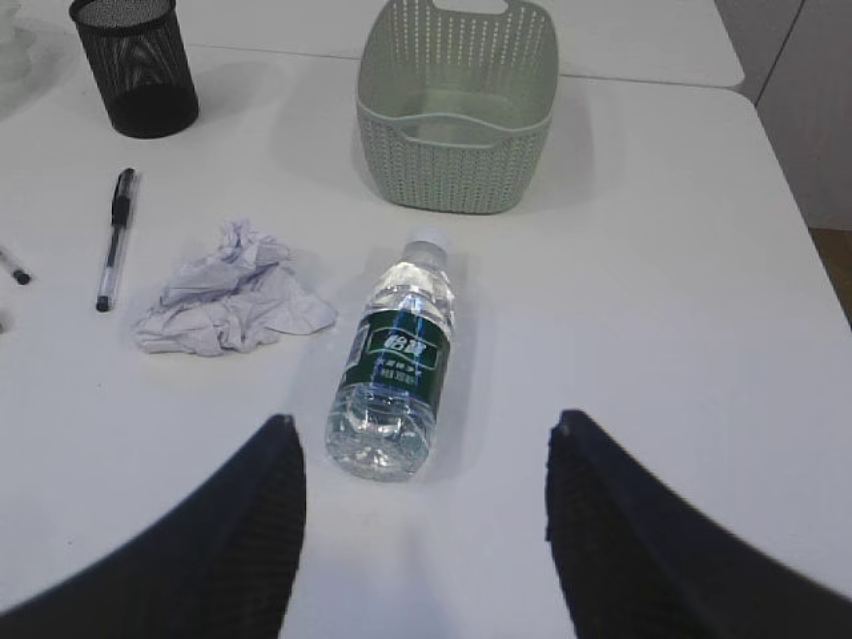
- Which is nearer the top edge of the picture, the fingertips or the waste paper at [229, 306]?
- the waste paper at [229, 306]
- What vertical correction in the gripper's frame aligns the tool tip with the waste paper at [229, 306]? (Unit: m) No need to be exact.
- down: 0.11 m
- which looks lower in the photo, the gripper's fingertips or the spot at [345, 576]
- the spot at [345, 576]
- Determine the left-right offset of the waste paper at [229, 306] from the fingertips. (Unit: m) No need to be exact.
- left: 0.12 m
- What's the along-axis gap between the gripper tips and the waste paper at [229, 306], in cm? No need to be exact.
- ~29 cm
